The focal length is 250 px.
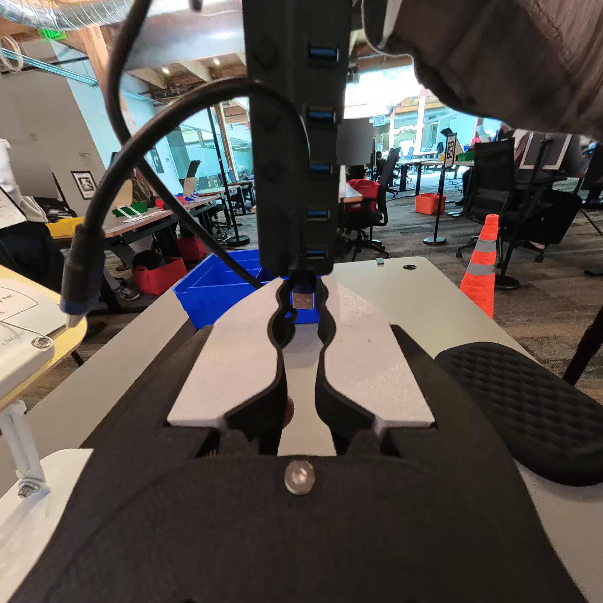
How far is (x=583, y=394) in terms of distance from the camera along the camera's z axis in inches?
11.35

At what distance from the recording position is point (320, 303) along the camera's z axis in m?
0.12

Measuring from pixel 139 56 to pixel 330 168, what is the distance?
201.32 inches

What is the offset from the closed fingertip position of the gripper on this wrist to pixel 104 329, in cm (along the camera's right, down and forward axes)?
(-163.2, 24.0, 194.9)

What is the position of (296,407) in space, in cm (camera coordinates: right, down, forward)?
(-0.7, 14.2, 33.9)

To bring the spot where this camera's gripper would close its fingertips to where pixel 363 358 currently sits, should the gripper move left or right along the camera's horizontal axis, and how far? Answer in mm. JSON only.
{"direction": "right", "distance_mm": 19}

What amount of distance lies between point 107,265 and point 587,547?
454.5cm

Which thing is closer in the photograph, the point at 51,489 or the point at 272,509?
the point at 272,509

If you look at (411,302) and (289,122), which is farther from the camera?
(411,302)

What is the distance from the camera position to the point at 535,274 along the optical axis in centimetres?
206.9

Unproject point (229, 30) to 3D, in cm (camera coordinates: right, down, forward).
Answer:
(-91.4, -345.6, 322.4)

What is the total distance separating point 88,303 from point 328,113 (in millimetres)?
130

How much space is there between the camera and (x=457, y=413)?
64 mm

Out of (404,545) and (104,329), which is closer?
(404,545)

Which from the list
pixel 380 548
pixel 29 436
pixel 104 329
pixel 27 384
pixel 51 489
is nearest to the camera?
pixel 380 548

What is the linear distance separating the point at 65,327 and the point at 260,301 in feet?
0.87

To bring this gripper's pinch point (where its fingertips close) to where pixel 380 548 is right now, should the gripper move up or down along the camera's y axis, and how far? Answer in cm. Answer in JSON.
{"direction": "down", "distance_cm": 5.0}

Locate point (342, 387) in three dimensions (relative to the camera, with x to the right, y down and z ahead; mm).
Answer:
(11, 24, 70)

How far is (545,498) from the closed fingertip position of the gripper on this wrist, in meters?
0.30

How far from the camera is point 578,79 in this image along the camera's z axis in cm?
21.5

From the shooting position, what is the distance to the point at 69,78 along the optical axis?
439.4 cm

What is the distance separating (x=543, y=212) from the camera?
2.11 m

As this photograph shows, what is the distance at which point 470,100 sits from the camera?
25.8 cm

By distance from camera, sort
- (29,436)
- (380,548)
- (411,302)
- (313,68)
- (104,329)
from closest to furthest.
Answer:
(380,548) → (313,68) → (29,436) → (411,302) → (104,329)

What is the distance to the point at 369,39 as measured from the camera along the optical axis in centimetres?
10.7

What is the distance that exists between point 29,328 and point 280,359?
0.884 ft

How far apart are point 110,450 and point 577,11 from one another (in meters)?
0.39
